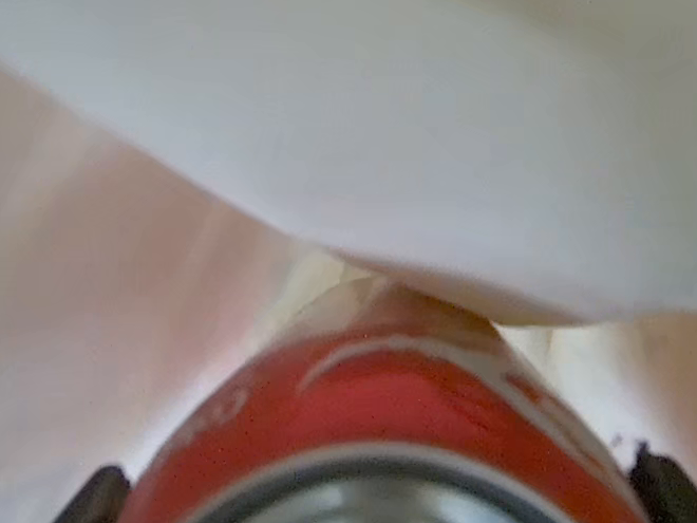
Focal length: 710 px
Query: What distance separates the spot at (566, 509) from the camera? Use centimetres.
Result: Its depth is about 7.0 cm.
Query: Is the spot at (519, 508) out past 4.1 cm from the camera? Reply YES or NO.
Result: YES
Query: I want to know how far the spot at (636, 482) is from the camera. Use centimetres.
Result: 8.5 cm from the camera.
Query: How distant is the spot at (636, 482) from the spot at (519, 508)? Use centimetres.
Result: ~2.4 cm
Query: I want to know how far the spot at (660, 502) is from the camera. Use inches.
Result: Its depth is about 3.3 in.
